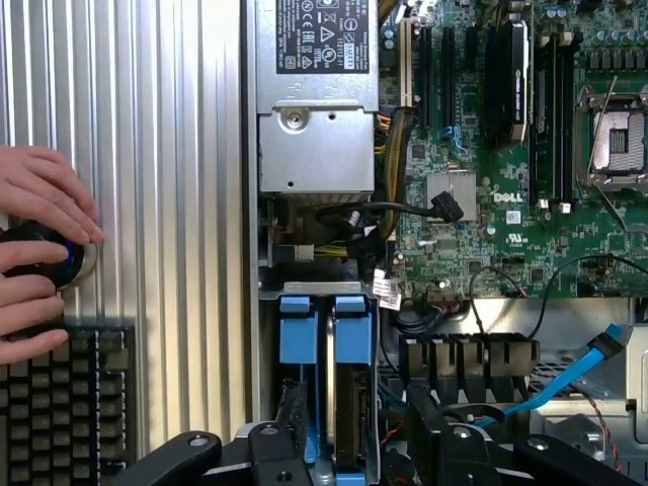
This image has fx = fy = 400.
Depth estimate for the keyboard at pixel (61, 400), please.
A. 358 millimetres B. 235 millimetres
=> A. 358 millimetres
Quick one: depth of the spot at pixel (464, 292)?
A. 371 millimetres B. 95 millimetres C. 188 millimetres
=> A. 371 millimetres
what is distance of the disk at pixel (349, 405) to the camera
A. 132 millimetres B. 432 millimetres C. 238 millimetres
=> C. 238 millimetres
Is the spot at pixel (285, 165) less than 100 millimetres away from where the picture was taken?
A. No B. Yes
=> A. No
Distance of the spot at pixel (503, 94) from camera < 200 millimetres?
A. No B. Yes
=> A. No
Give me the depth of the spot at pixel (223, 419).
A. 583 millimetres B. 395 millimetres
=> B. 395 millimetres
